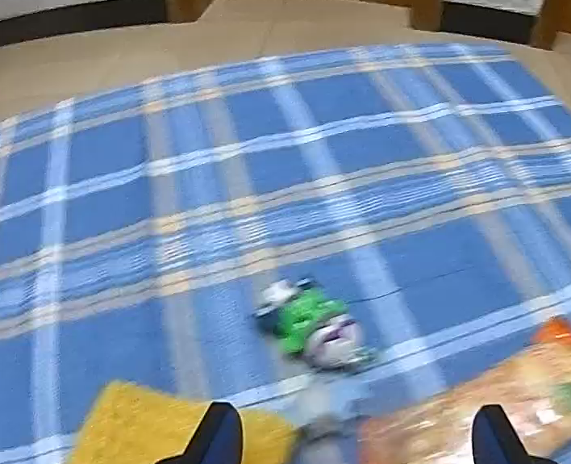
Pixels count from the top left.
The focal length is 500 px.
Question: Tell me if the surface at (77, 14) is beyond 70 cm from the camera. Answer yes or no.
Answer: Yes

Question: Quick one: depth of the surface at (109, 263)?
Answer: 23.0 cm, roughly.

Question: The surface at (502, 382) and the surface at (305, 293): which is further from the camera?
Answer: That's the surface at (305, 293).

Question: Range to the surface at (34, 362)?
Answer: The depth is 19.6 cm.

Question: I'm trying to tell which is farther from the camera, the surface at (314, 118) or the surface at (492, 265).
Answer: I think the surface at (314, 118).

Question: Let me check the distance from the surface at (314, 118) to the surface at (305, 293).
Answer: approx 14.5 cm

